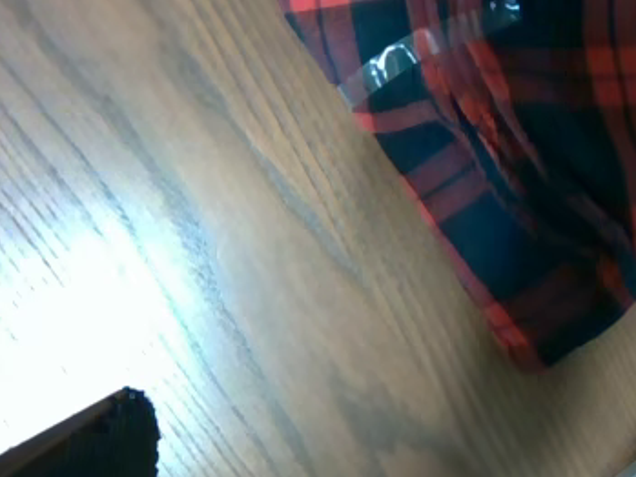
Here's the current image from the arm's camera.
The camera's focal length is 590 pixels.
Give the 3D distance separating the spot at pixel (523,375) and the spot at pixel (554,226). Use meters. Digits only.
Answer: 0.100
Could you work out the distance between the spot at pixel (500,8) and the spot at pixel (480,470)? Use meters. Digits only.
Answer: 0.246
Is the spot at pixel (554,226) nearer than 0.4 m to the camera or not?
Answer: yep
